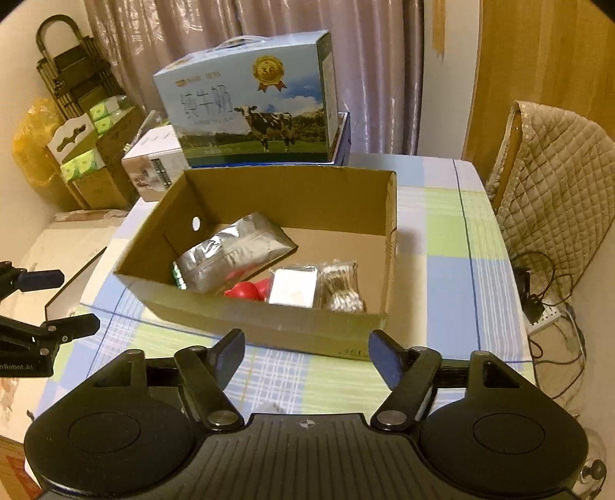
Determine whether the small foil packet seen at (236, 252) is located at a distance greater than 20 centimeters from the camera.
Yes.

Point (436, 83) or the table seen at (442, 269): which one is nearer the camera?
I'd say the table seen at (442, 269).

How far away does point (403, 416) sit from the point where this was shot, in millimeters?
Estimated at 57 millimeters.

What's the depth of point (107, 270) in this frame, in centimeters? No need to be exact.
About 48 centimeters from the camera.

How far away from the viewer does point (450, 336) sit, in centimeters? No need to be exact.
I'd say 33 centimeters.

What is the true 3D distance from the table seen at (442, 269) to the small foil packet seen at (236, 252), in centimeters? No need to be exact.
About 30 centimeters, straight-line.

